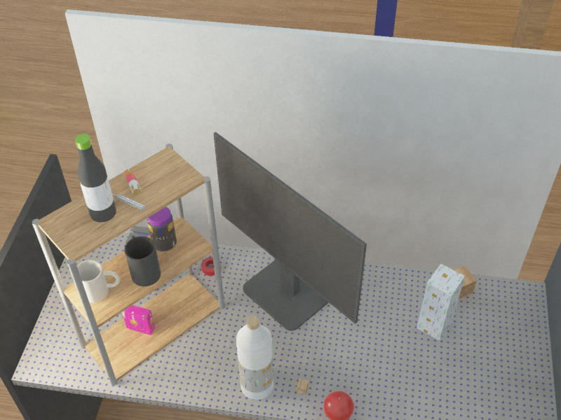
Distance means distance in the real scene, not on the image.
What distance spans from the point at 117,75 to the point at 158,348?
84.2 cm

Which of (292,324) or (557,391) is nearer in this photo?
(557,391)

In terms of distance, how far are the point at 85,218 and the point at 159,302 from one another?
1.808 feet

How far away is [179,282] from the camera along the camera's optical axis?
2.258 m

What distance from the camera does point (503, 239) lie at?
8.560ft

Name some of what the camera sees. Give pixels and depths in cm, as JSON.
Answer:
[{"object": "battery", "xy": [132, 182], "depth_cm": 177.4}, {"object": "jar", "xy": [162, 229], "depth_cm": 192.9}]

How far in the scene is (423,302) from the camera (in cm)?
205.4

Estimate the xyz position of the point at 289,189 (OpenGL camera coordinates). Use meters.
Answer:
(0.023, 0.051, -1.873)

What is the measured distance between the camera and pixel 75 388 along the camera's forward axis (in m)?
2.041

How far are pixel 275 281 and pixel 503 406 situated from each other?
2.360 ft

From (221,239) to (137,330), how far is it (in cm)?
77.3

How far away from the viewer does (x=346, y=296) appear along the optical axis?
195.2cm

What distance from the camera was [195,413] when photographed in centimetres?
281.3

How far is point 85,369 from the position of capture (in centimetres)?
207.8

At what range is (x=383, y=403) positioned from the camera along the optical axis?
2002 millimetres

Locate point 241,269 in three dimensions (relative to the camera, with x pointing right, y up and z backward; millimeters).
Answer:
(-118, -181, -2299)

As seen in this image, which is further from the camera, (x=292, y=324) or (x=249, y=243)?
(x=249, y=243)
